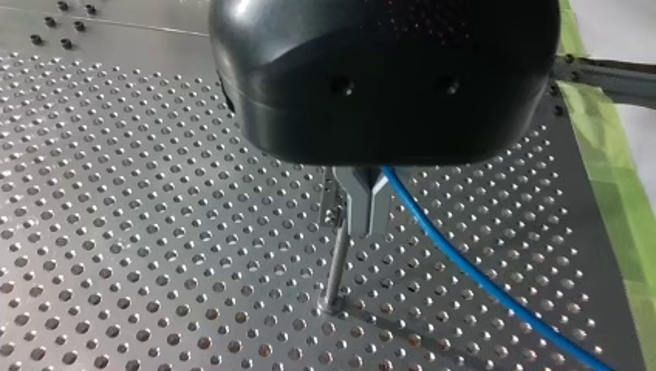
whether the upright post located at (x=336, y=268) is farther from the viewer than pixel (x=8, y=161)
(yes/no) no
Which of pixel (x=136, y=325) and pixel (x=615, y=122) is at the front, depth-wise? pixel (x=136, y=325)
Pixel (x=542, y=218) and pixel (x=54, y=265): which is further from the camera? pixel (x=542, y=218)
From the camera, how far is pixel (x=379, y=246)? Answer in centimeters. 36.6 centimeters
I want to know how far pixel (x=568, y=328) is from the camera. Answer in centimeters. 34.0 centimeters
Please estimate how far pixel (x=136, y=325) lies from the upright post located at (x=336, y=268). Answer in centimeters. 14.1 centimeters
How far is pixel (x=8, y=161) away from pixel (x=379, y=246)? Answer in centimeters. 30.7 centimeters
